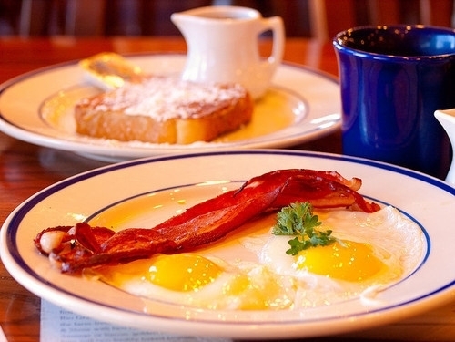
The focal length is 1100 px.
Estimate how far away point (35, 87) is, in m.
0.862
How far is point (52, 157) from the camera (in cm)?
73.8
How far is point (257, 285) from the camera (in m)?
0.517
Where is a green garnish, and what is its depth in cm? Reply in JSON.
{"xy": [301, 227], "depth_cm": 56.0}
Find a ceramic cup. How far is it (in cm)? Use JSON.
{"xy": [229, 46], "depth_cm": 86.4}
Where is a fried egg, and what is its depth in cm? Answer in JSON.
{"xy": [280, 272], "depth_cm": 53.3}
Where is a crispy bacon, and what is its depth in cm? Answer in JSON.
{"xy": [204, 218], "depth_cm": 58.0}
